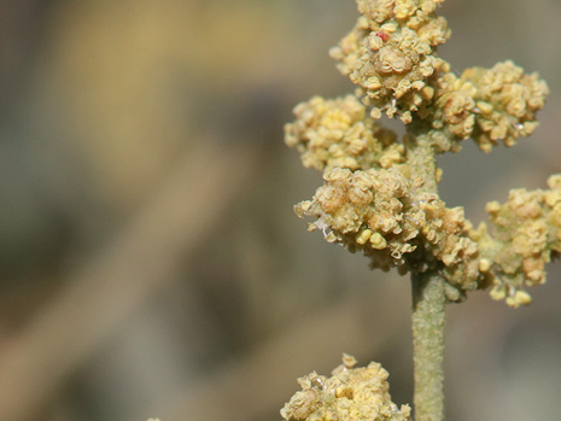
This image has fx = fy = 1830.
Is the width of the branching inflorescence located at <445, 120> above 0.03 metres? No
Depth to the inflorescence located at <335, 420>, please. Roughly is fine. About 0.08 metres
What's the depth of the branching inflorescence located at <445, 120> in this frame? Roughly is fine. About 0.09 metres
